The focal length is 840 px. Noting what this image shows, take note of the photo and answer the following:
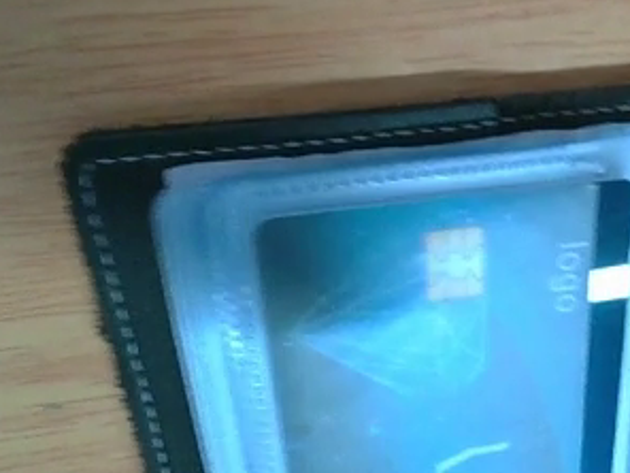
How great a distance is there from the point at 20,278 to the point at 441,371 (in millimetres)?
61

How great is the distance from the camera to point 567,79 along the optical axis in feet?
0.385

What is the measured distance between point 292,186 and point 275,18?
0.022 meters

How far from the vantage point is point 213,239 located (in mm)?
112

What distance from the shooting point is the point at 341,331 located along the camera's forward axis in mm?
119

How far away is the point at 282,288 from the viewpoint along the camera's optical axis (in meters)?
0.116

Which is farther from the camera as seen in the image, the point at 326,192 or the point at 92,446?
the point at 92,446

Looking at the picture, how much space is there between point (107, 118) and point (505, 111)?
0.053m

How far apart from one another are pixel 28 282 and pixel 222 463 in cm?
3.9

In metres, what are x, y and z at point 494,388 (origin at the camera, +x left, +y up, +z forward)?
(-0.028, -0.023, 0.125)

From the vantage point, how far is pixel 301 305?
0.117 meters

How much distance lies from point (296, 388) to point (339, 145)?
0.036 m

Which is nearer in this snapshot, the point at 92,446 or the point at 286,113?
the point at 286,113

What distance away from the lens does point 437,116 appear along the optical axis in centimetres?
11.4

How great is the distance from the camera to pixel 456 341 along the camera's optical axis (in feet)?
0.395

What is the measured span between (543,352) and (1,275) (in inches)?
3.10

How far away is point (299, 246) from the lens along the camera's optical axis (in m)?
0.113

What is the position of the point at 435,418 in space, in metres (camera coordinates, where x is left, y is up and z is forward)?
(-0.019, -0.028, 0.126)

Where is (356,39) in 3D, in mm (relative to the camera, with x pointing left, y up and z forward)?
(-6, 26, 113)

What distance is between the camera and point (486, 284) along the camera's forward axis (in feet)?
0.384
